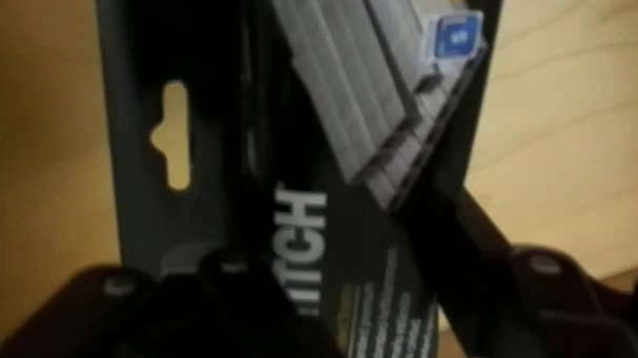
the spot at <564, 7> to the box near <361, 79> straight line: 17 cm.
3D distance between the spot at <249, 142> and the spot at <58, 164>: 17 cm.
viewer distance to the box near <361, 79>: 13 cm.
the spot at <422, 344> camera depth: 17 cm.
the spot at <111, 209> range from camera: 31 cm.
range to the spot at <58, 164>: 30 cm.
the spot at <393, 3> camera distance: 13 cm.
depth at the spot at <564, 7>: 28 cm.
